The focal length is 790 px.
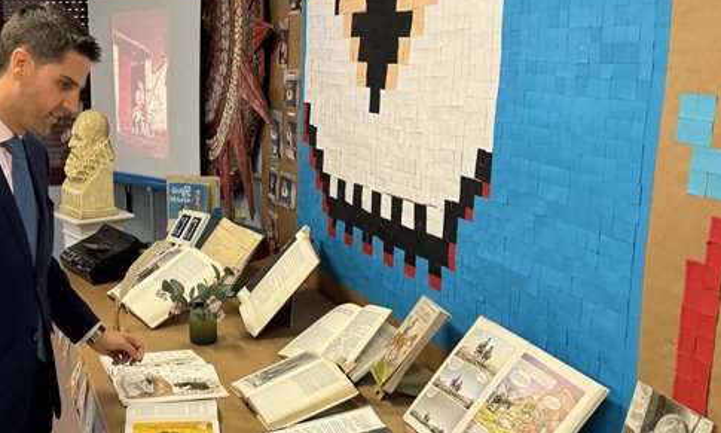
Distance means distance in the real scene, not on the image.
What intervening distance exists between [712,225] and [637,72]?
0.94ft

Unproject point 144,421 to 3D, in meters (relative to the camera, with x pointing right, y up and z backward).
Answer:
(-0.47, -0.45, -1.70)

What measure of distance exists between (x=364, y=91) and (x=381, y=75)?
0.11m

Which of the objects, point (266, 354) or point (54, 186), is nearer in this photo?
point (266, 354)

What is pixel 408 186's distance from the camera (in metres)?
2.08

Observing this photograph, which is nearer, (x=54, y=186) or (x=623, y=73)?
(x=623, y=73)

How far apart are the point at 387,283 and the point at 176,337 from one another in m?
0.64

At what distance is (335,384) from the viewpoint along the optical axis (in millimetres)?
1785

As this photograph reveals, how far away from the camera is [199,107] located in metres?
3.69

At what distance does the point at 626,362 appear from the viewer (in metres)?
1.42

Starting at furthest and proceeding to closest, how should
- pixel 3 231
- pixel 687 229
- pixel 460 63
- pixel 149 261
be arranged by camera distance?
1. pixel 149 261
2. pixel 460 63
3. pixel 3 231
4. pixel 687 229

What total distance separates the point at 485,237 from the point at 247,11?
1786mm

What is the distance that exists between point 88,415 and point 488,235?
3.56 feet

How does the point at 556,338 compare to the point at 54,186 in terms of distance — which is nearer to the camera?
the point at 556,338

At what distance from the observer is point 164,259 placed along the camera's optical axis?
2620 millimetres

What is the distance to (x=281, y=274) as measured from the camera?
2355mm

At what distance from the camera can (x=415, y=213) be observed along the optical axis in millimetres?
2056

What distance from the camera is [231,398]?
185cm

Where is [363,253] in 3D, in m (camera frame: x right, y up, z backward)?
(0.01, -0.11, -2.35)

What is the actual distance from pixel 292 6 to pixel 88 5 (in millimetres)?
2213

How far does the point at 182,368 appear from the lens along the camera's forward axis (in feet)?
6.57

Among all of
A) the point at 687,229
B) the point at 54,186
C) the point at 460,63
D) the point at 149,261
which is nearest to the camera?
the point at 687,229

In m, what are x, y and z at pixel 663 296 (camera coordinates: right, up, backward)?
(0.50, -0.13, -1.34)
